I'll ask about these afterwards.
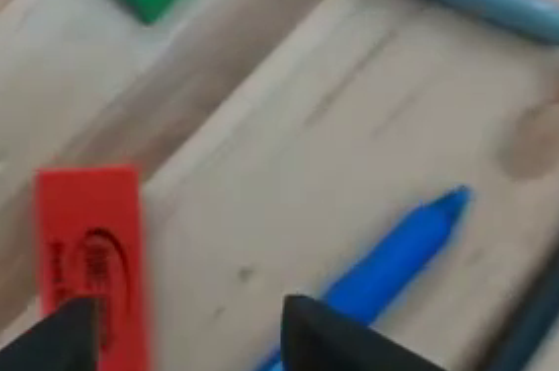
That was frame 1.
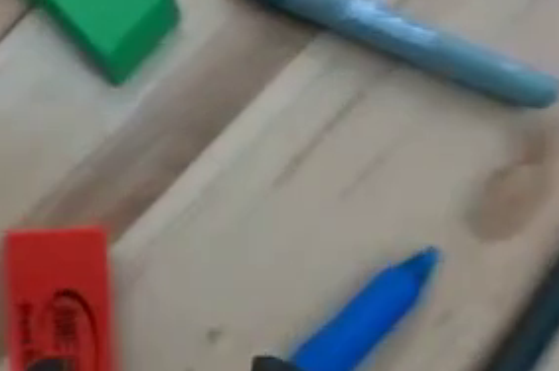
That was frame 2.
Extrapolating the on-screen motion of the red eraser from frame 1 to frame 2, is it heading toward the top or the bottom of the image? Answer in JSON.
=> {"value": "the bottom"}
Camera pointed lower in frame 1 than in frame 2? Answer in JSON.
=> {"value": "yes"}
